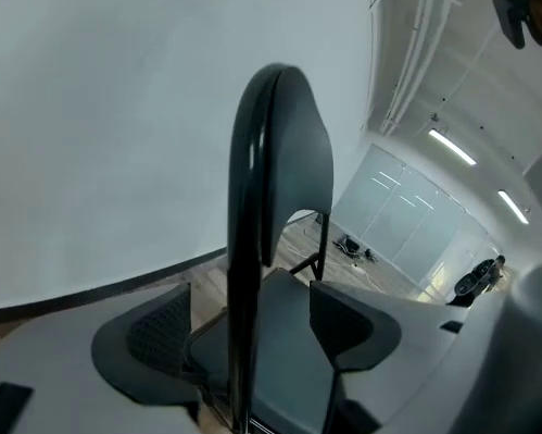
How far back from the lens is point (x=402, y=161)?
about 3.118 m
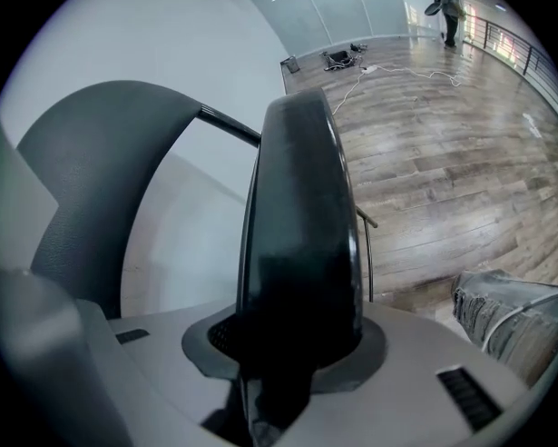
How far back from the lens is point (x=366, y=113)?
about 0.758 m
